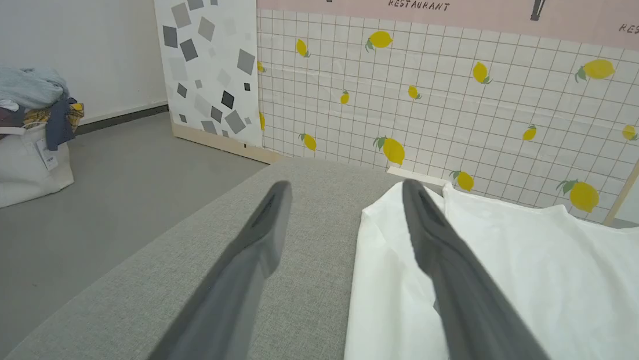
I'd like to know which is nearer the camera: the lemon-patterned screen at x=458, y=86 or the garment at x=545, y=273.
the garment
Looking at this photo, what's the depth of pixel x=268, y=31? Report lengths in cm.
104.3 cm
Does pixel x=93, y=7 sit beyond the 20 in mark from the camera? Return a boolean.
true
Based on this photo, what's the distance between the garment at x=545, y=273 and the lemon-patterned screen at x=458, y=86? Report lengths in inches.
27.3 in
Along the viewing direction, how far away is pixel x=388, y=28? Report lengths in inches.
33.8 in
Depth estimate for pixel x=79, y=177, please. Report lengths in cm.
117.9 cm
